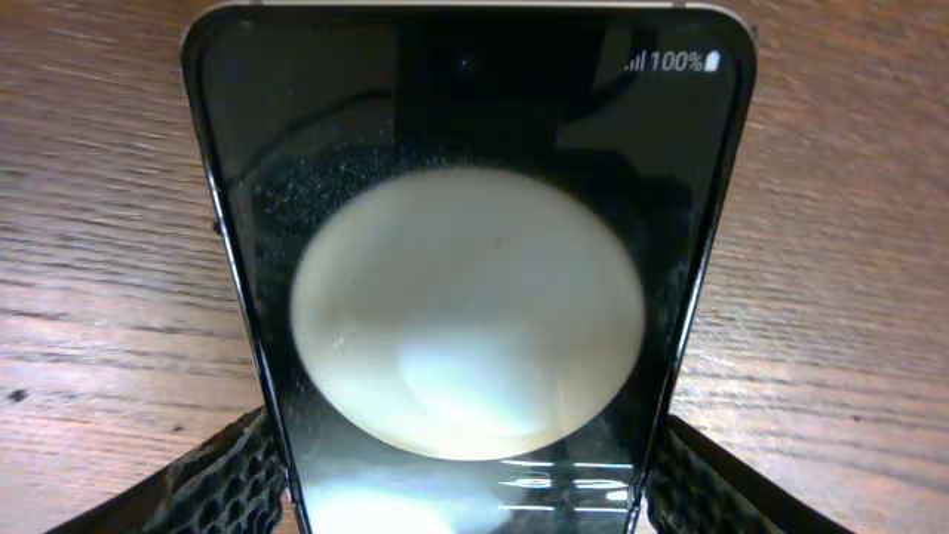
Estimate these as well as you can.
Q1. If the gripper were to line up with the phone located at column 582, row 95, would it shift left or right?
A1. right

